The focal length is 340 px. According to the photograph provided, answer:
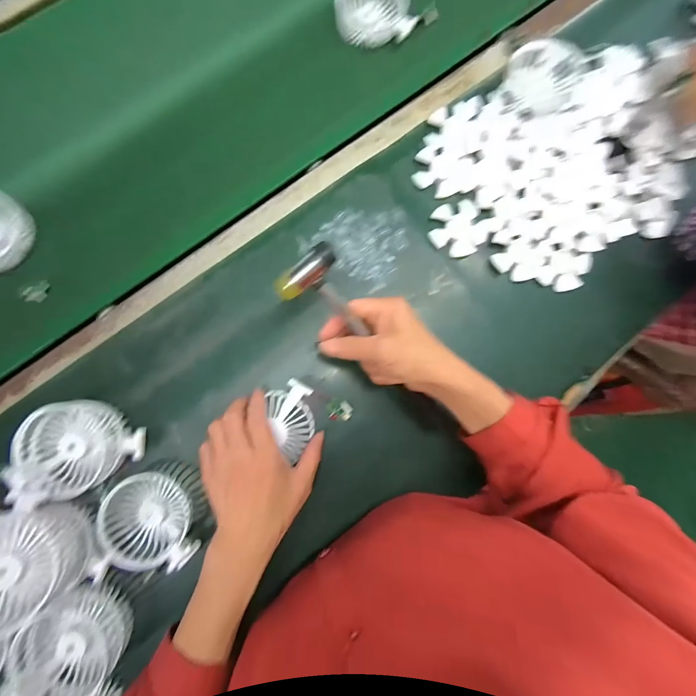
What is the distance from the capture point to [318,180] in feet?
1.43

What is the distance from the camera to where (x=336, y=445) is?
450 mm

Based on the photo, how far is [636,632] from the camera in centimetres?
19.9

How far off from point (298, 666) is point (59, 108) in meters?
0.79

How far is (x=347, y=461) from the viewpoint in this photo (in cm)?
45.4

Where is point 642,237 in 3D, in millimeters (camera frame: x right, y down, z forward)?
(387, -146, 465)

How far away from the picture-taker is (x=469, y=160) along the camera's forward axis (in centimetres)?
45.2

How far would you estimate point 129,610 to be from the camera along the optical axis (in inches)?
13.72

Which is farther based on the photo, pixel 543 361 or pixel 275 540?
pixel 543 361

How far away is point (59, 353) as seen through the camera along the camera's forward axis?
1.288 ft

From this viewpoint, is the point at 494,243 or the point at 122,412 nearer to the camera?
the point at 122,412

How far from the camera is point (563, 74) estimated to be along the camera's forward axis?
18.01 inches

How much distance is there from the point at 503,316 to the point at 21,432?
1.820 ft

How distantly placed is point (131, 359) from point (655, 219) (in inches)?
26.86

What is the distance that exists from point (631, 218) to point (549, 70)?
0.732 feet

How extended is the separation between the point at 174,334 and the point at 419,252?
1.047 feet

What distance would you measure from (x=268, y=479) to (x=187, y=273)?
261 mm

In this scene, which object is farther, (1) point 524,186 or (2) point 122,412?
(1) point 524,186

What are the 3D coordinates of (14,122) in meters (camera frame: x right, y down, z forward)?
(-0.483, -0.326, 0.480)

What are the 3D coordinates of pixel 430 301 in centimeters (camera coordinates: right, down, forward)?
(10.5, -6.0, 44.7)

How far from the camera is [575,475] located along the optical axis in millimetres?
319
